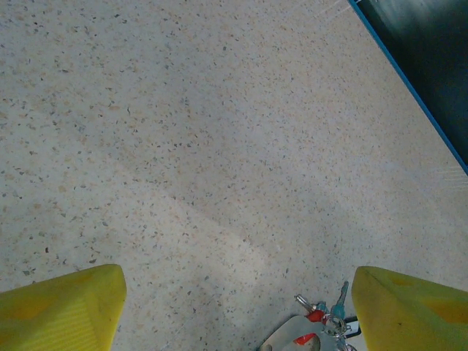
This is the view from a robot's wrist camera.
Operator: Is the target, the blue-headed key at (337, 311), left or right of where the fingers are?
Robot: right
Operator: What forward advance puts the fingertips level with the blue-headed key at (337, 311), in mm?
Robot: 157
Operator: In the wrist-mounted camera's frame, is an up or a down shift needed to point at the blue-headed key at (337, 311)?
Robot: down
